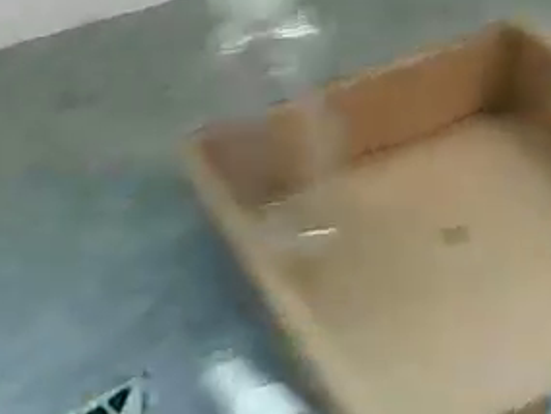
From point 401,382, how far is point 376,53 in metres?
0.185

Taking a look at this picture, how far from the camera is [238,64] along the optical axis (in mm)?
289

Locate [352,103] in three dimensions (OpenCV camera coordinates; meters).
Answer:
(0.030, -0.041, 0.359)

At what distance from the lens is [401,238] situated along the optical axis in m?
0.341

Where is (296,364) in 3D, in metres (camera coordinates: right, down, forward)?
(0.007, 0.052, 0.290)

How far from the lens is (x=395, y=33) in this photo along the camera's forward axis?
437mm

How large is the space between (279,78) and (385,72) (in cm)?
7.7

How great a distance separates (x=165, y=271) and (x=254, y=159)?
0.059 metres

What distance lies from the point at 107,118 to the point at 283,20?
15.7 cm

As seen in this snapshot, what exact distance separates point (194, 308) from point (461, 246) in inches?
4.03

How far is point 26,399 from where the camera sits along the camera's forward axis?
0.304m

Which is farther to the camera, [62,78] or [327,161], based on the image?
[62,78]

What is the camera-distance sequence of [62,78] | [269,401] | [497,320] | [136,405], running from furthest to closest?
[62,78]
[497,320]
[269,401]
[136,405]

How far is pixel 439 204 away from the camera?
0.353m

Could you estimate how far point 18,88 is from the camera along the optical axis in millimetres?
440

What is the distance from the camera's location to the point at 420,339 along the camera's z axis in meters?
0.308

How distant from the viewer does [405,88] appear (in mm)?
367

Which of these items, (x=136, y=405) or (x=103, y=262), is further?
(x=103, y=262)

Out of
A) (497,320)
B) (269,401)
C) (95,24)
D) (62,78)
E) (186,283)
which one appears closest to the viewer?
(269,401)

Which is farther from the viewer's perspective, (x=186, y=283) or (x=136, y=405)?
(x=186, y=283)

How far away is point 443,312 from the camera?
315 millimetres

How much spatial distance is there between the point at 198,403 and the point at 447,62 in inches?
6.80

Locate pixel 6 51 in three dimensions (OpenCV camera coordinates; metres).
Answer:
(-0.145, -0.084, 0.465)
